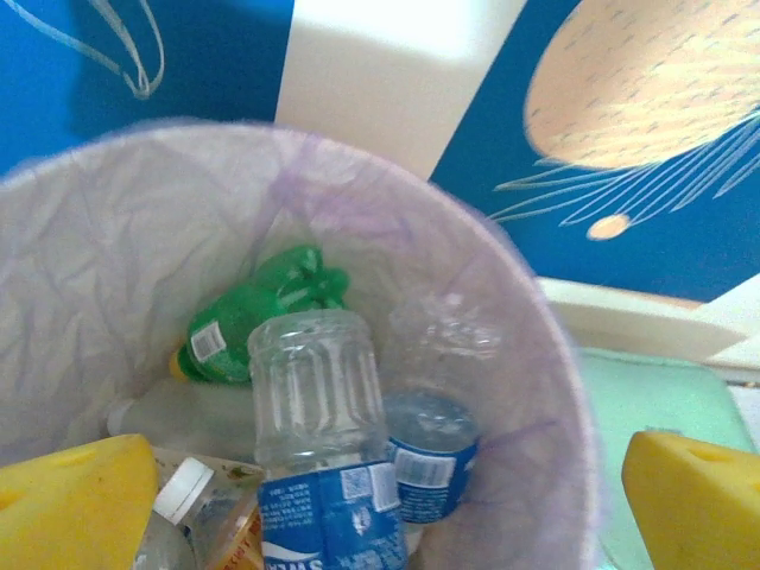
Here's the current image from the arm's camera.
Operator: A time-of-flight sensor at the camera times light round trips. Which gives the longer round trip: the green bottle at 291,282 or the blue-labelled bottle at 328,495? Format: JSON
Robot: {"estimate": "the green bottle"}
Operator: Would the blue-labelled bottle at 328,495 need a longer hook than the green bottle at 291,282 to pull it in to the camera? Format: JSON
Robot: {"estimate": "no"}
